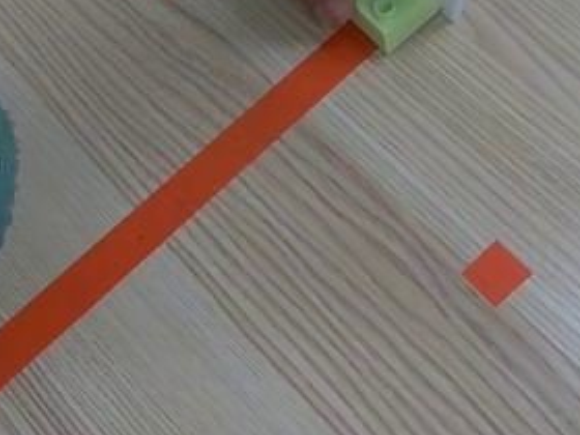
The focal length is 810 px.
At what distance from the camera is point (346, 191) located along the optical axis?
0.338 m

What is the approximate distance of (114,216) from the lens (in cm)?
35.4

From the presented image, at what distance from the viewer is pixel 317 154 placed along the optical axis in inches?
13.58

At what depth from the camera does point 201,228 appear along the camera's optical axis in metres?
0.345

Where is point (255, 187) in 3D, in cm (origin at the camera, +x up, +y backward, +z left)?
(1.3, -34.6, 1.4)

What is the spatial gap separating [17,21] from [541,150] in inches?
9.92

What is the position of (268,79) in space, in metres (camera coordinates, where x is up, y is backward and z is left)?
(0.062, -0.360, 0.009)

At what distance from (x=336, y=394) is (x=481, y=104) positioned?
132 mm

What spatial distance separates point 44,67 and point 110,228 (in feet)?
0.292

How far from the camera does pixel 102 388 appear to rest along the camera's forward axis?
0.332 metres

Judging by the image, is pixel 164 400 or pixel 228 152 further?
pixel 228 152

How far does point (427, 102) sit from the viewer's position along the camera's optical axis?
343 mm

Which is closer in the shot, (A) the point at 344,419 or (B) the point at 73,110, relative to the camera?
(A) the point at 344,419

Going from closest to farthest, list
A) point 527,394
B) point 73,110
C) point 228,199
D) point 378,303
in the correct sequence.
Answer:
1. point 527,394
2. point 378,303
3. point 228,199
4. point 73,110

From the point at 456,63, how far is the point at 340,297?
0.371 feet

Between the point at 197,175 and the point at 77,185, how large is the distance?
0.172 feet

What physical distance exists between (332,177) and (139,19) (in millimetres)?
123

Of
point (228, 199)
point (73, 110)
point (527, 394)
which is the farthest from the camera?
point (73, 110)

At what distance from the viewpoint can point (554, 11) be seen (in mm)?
345

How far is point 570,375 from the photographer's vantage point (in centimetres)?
30.0

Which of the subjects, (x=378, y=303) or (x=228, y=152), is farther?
(x=228, y=152)

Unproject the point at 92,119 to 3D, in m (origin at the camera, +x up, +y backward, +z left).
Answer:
(0.045, -0.370, 0.087)

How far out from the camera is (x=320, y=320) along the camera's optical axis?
0.324 metres
